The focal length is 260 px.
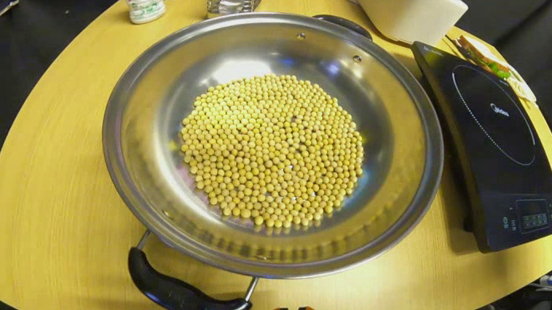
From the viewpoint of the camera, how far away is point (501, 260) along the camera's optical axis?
8.26 inches

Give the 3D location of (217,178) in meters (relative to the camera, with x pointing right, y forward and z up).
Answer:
(-0.050, 0.214, -0.021)

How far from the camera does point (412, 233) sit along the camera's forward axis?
22.2 centimetres

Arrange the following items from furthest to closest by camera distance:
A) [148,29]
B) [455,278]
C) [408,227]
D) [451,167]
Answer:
[148,29] → [451,167] → [455,278] → [408,227]

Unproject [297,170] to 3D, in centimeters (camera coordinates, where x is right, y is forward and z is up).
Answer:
(2.0, 22.7, -1.5)

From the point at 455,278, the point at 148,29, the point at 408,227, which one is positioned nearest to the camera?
the point at 408,227

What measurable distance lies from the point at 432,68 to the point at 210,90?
0.291 m

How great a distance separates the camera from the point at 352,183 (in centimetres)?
22.4

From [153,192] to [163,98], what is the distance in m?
0.108

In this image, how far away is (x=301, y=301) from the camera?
0.177 metres

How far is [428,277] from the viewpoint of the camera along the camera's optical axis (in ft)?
0.646

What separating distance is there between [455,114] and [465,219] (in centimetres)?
14.4

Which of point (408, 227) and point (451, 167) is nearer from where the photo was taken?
point (408, 227)

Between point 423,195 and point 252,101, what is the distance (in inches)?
7.46

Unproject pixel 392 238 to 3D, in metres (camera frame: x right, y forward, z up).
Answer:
(0.078, 0.149, -0.062)

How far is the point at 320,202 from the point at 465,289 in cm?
21.4

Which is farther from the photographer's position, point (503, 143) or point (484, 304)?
point (503, 143)

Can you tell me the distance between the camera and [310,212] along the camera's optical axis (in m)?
0.207

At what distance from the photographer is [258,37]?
0.844ft

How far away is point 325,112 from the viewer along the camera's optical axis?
10.35 inches

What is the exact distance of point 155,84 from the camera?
0.215 m

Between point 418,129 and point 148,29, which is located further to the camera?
point 148,29

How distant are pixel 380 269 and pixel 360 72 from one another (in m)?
0.233
